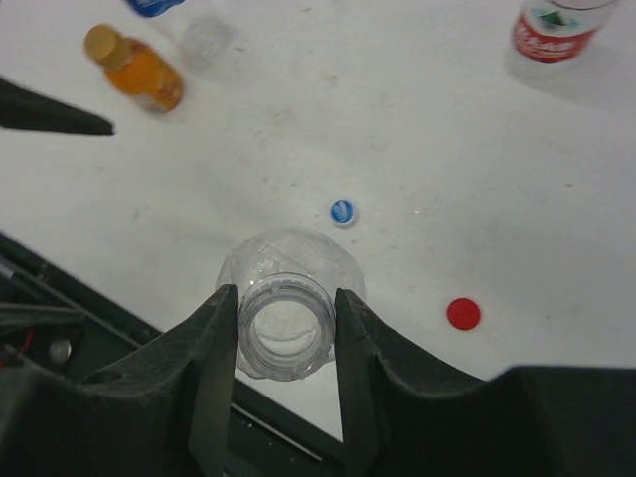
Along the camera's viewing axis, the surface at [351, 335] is 101 millimetres out.
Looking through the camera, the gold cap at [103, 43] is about 419 millimetres away.
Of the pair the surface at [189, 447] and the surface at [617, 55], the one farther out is the surface at [617, 55].
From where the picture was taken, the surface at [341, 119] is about 489 millimetres away.
